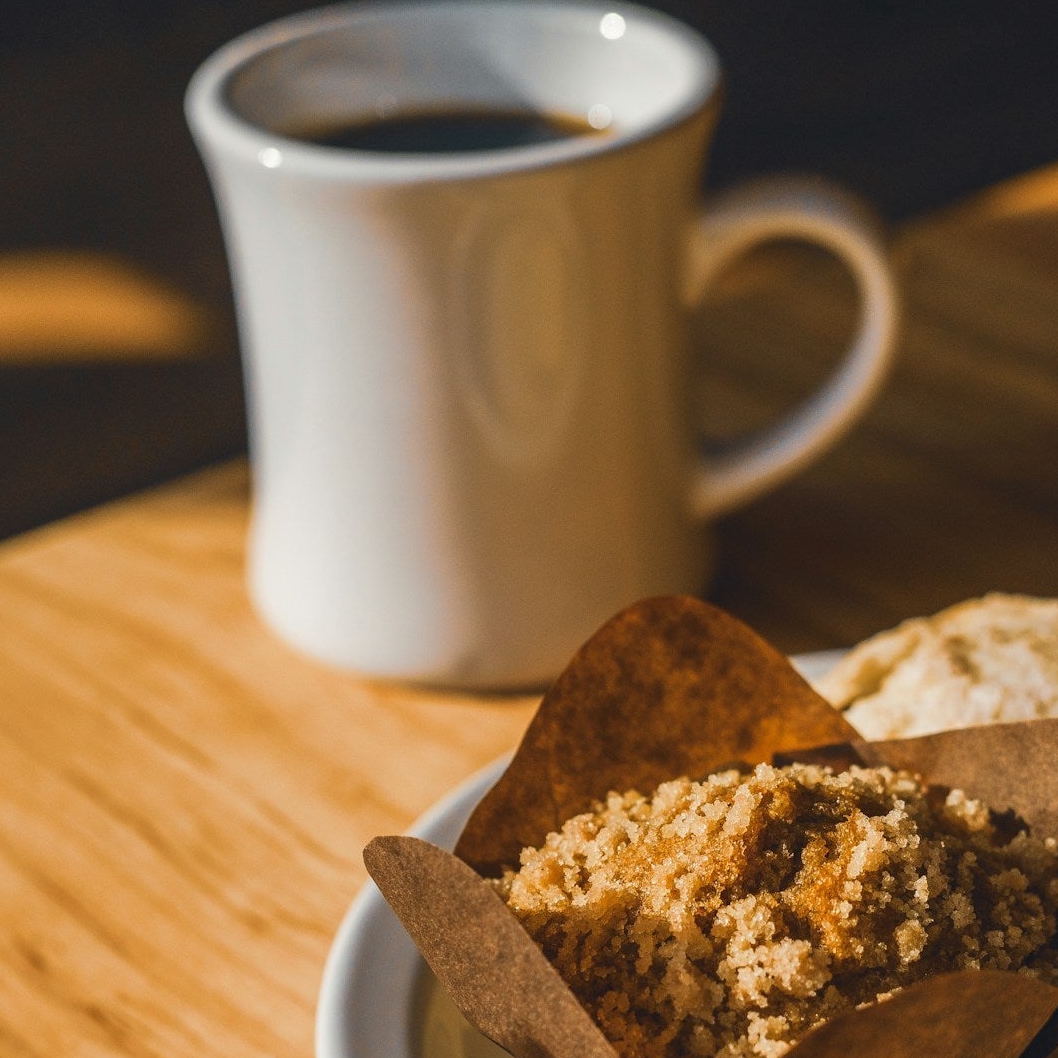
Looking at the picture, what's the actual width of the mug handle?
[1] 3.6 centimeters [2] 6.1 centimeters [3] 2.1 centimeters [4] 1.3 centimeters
[1] 3.6 centimeters
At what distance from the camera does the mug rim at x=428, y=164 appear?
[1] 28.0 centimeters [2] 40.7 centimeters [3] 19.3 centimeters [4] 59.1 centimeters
[2] 40.7 centimeters
